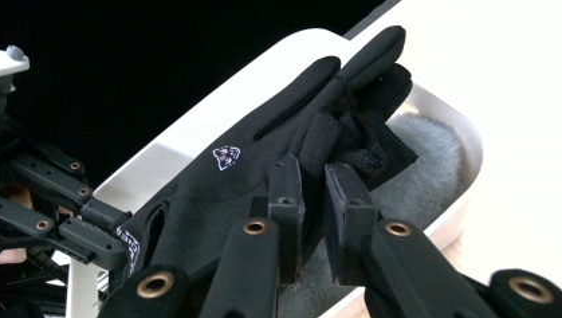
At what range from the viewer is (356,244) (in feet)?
0.243

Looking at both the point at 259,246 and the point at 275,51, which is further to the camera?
the point at 275,51

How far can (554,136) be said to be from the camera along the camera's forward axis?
8.43 inches

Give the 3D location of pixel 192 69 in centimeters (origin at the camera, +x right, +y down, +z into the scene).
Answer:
(-15.4, -15.7, 50.7)

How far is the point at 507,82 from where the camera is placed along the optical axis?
25.1 cm

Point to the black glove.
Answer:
(264, 167)

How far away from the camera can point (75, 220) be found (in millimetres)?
162

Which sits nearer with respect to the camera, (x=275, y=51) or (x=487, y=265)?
(x=487, y=265)

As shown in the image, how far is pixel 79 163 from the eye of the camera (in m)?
0.195

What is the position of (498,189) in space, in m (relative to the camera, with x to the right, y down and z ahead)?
(0.159, 0.023, 0.212)

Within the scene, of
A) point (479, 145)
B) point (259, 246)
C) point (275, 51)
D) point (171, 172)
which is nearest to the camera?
point (259, 246)

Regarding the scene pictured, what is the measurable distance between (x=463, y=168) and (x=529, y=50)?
0.189 metres

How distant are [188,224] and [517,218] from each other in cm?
21.5

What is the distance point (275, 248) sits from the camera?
0.208ft

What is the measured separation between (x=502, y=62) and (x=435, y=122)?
6.20 inches

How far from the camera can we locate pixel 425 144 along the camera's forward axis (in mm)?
169

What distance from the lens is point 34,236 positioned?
0.154m

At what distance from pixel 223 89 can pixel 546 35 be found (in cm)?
29.0
